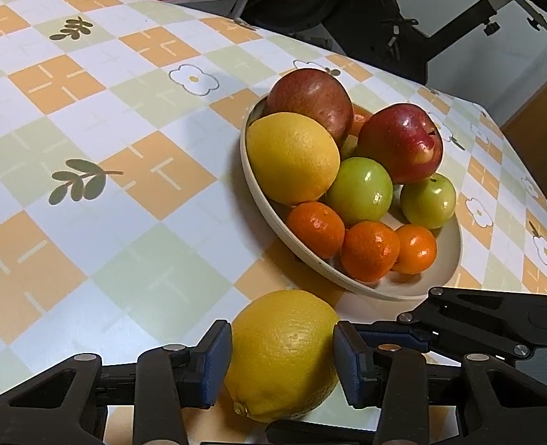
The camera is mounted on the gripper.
**Question:** Need to know the nearer one: the loose lemon at pixel (283, 362) or the cream bowl at pixel (449, 248).
**Answer:** the loose lemon

**Question:** If you measured from the camera, would pixel (93, 127) or pixel (13, 161) be closer?
**Answer:** pixel (13, 161)

**Question:** Judging by depth only, is the checked tablecloth at pixel (17, 172) nearer to the viewer than the exercise bike at pixel (391, 4)?
**Answer:** yes

**Question:** Depth of pixel (441, 264) from the viewer? In millimeters, please. No need to be exact.
**Answer:** ~293 mm

**Question:** Which is closer: pixel (300, 248), pixel (221, 369)?
**Answer:** pixel (221, 369)

**Question:** What's the camera depth reading for pixel (53, 62)? In millimeters, please. No need to be exact.
**Answer:** ~258 mm

**Question:** please estimate depth for pixel (276, 201)
In millimeters, please. No need to be exact.
**Answer:** ~250 mm

**Question:** Quick check: how far is the exercise bike at pixel (391, 4) from pixel (276, 201)? In millimeters, please. No need to be exact.
**Answer:** ~1048 mm

